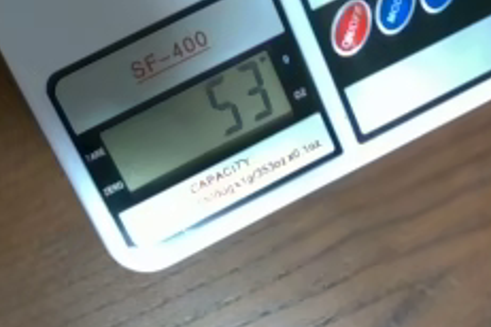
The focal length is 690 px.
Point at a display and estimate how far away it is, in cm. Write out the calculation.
Pixel: (215, 115)
Endpoints: (117, 165), (279, 84)
Size in pixels = sqrt((279 - 117)**2 + (165 - 84)**2) = 181 px
Real size ~ 5.0 cm
Depth = focal length * real size / size in pixels = 690 * 5.0 / 181 = 19.1 cm
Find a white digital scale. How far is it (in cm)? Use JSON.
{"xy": [258, 13], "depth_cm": 18.7}
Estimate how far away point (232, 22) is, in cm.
18.6
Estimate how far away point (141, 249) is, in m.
0.195
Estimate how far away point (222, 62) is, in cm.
18.8
